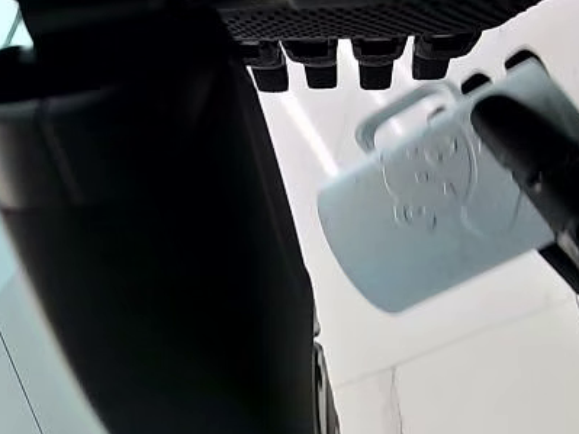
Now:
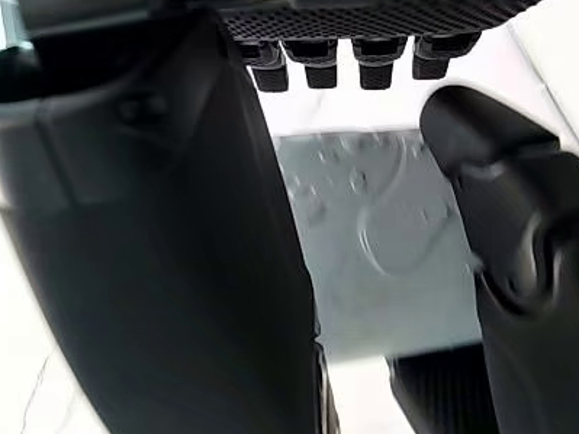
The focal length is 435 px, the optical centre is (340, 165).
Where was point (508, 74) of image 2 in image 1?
out of view
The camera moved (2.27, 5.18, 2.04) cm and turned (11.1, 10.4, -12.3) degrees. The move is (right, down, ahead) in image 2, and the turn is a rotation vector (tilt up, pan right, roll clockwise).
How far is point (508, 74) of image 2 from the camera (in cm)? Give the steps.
Same point in image 1: out of view, so can't triangulate
Depth ≈ 63.9 cm
